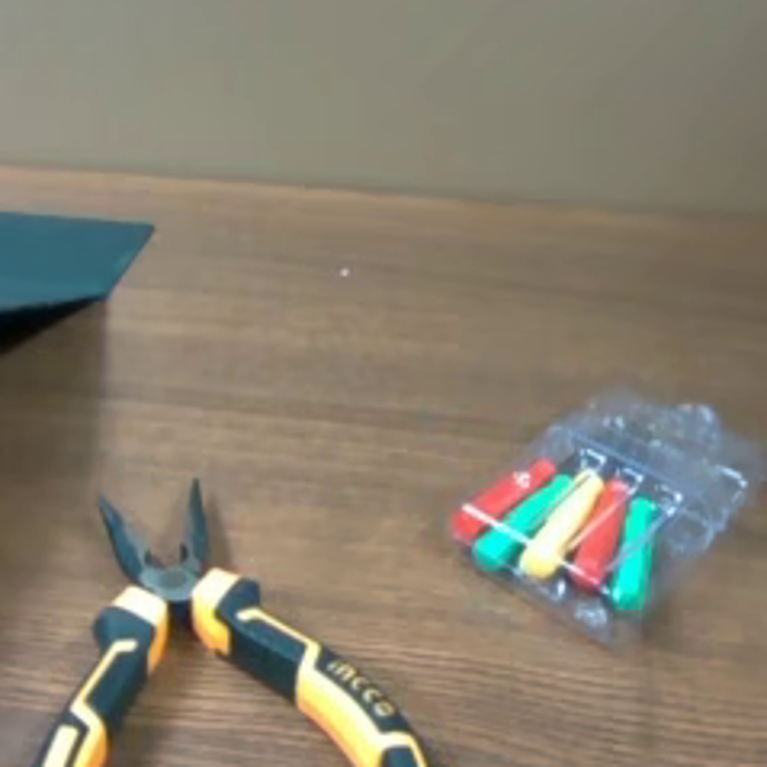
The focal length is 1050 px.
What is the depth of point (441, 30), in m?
0.592
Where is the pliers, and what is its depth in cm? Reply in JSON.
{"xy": [184, 595], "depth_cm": 32.0}
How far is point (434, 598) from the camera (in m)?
0.346
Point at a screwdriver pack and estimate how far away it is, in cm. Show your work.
Pixel: (604, 515)
Edge pixels: (543, 438), (685, 568)
Size in pixels = sqrt((685 - 543)**2 + (568 - 438)**2) = 193 px
Physical size ~ 7.0 cm
Distance from the camera = focal length * physical size / size in pixels = 1050 * 7.0 / 193 = 38.1 cm
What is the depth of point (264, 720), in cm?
30.0
